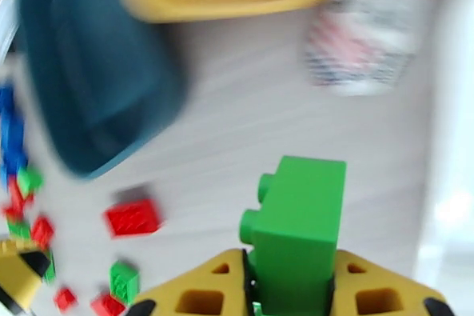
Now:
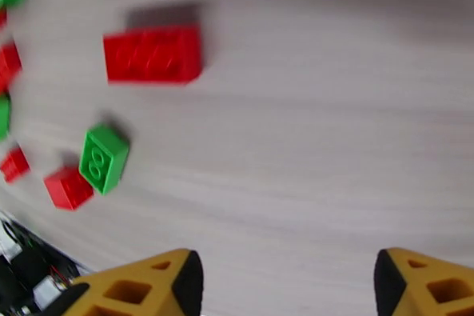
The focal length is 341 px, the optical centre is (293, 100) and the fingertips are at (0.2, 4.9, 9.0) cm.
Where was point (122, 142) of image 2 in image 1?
[132, 271]
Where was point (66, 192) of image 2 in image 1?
[106, 309]
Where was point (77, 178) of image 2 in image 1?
[111, 298]
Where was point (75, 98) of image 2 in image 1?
[97, 248]
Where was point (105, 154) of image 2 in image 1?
[123, 280]
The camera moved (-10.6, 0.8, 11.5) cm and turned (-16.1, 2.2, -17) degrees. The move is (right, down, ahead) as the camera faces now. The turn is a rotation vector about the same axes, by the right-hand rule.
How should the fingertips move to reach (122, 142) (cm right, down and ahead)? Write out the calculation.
Same point in image 1: (132, 271)
Lens distortion: too large to triangulate
Estimated depth ≈ 23.2 cm
Right of the camera ≈ -13.0 cm
Down from the camera ≈ 3.2 cm
From the fingertips = (right, down, depth) - fingertips = (-13.0, 3.2, 23.2) - (0.2, 4.9, 9.0) = (-13.2, -1.7, 14.2) cm
Would closing now pinch that exact spot? no
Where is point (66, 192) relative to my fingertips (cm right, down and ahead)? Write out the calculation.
Same point in image 1: (106, 309)
Lens distortion: too large to triangulate
Estimated depth ≈ 23.7 cm
Right of the camera ≈ -20.1 cm
Down from the camera ≈ 8.1 cm
From the fingertips = (right, down, depth) - fingertips = (-20.1, 8.1, 23.7) - (0.2, 4.9, 9.0) = (-20.3, 3.2, 14.7) cm
Would closing now pinch that exact spot? no
